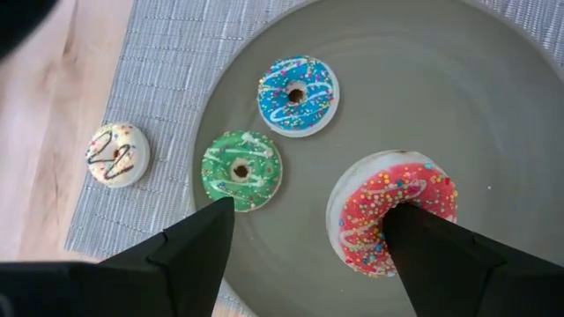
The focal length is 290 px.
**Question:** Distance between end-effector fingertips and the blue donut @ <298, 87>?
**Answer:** About 9.0cm straight-line.

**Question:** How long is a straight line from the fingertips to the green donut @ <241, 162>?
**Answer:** 7.5cm in a straight line.

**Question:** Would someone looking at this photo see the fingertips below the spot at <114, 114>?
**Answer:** Yes.

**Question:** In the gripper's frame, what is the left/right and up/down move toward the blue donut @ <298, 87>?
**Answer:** It's 0.2cm left and 3.8cm up in the gripper's frame.

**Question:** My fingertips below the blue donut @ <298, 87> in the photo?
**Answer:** Yes.

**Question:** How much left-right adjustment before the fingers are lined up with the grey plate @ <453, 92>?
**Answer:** Looks like 8.3cm right.

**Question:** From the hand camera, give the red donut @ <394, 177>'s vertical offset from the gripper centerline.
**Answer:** The red donut @ <394, 177> is 2.0cm up.

